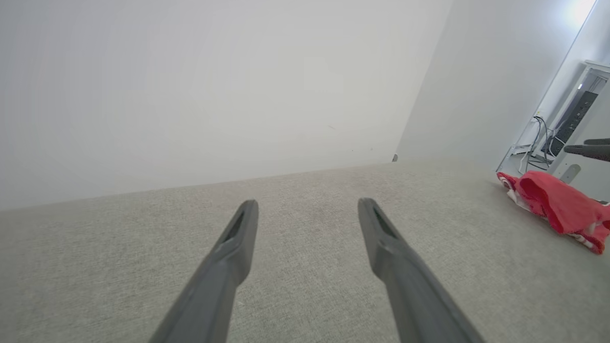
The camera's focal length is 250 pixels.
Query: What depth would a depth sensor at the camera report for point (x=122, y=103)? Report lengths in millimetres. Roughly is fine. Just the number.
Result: 365
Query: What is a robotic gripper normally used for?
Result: Grasping and holding objects
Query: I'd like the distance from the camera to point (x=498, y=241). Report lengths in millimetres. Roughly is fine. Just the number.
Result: 291
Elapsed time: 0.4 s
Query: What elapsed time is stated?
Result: The stated elapsed time is 0.4 seconds.
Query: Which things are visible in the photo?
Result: The photo shows two dark gripper fingers, a speckled grey surface, pale walls, a red and white cloth, and some cables.
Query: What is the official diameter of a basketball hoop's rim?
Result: 18 inches (about 46 cm)
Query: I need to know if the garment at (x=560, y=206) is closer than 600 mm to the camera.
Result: yep
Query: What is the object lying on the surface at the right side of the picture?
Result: A crumpled red and white cloth
